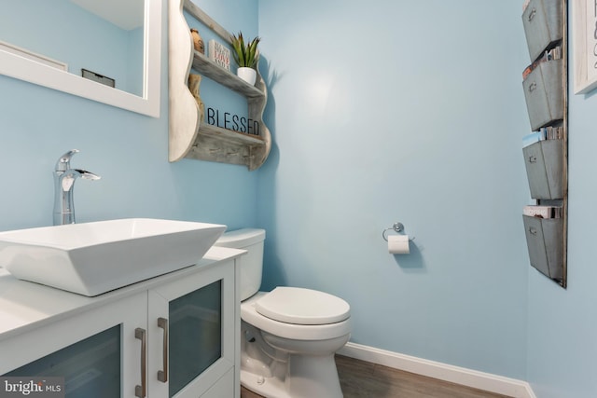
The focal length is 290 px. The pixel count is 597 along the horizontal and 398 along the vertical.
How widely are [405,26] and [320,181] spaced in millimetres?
1021

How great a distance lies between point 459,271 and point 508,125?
80 cm

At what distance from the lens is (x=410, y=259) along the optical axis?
169 centimetres

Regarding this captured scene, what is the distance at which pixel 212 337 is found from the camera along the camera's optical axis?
100 cm

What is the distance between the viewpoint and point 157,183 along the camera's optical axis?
134 cm

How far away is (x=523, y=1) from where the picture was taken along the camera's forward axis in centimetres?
141

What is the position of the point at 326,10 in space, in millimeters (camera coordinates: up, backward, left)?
(1207, -1880, -176)

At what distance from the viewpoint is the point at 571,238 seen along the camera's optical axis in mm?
1053

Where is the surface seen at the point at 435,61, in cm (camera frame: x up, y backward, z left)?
(76, -162, -76)

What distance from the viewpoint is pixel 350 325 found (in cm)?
138

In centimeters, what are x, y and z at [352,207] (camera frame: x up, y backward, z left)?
(-5, -183, -33)

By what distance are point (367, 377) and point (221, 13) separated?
7.43ft

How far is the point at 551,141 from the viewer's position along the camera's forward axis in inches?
43.8

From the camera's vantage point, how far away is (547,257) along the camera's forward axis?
1154 millimetres

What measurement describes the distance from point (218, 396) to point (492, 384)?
141cm

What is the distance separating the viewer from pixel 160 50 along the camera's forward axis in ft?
4.39

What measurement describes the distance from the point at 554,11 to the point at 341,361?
6.42ft

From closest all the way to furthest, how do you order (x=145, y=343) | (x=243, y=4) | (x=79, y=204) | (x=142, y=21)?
(x=145, y=343)
(x=79, y=204)
(x=142, y=21)
(x=243, y=4)

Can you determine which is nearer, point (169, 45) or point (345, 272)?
point (169, 45)

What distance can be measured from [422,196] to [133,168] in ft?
4.79

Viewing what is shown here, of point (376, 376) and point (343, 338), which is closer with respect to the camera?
point (343, 338)

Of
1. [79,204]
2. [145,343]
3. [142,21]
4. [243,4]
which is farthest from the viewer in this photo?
[243,4]

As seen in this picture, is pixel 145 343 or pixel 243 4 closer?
pixel 145 343
